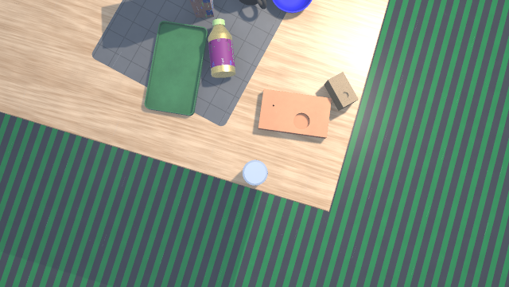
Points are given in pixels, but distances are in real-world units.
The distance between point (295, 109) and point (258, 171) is 20.4 cm.
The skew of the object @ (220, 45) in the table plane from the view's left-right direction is 84 deg.
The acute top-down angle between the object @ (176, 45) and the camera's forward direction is 9 deg.
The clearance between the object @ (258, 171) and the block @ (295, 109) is 7.9 cm.
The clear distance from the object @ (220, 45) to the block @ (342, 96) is 21.7 cm.
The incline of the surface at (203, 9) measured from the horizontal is 90 deg.
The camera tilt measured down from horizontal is 86 deg.
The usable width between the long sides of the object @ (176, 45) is 11.6 cm.
